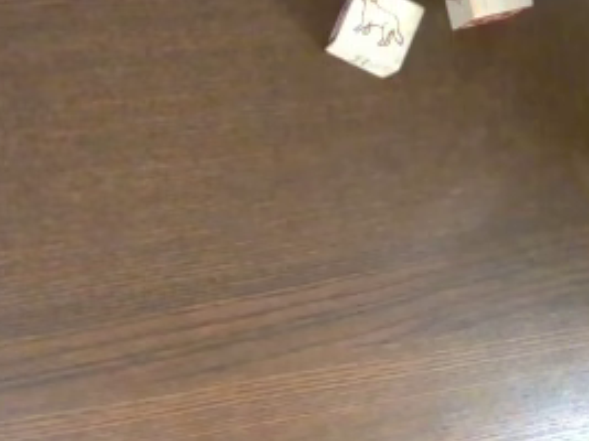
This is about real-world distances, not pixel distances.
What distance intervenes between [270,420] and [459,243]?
123 mm

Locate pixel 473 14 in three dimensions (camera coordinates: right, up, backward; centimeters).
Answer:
(7.8, 9.0, -30.7)

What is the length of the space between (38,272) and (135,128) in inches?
2.96

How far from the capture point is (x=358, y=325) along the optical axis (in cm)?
34.0

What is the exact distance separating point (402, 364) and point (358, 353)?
23 mm

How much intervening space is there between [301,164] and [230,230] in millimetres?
44

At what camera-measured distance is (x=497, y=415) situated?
35.1 centimetres

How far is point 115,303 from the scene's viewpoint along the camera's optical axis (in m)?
0.326

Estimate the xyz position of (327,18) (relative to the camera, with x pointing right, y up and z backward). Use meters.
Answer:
(0.016, 0.093, -0.329)

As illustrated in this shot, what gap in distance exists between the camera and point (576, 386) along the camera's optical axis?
35.5cm

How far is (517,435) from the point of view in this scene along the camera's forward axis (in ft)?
1.159

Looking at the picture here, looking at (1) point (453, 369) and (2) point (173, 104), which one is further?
(1) point (453, 369)

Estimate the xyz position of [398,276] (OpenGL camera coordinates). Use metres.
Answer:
(0.050, -0.027, -0.341)

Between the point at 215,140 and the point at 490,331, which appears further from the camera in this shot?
the point at 490,331

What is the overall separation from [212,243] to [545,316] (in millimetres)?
169

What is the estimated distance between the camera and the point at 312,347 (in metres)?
0.338

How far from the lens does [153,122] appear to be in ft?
1.060

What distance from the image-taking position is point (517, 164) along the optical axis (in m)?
0.344

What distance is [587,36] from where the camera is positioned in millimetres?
344

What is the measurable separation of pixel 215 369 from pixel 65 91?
14.0cm

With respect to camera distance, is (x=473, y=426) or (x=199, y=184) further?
(x=473, y=426)
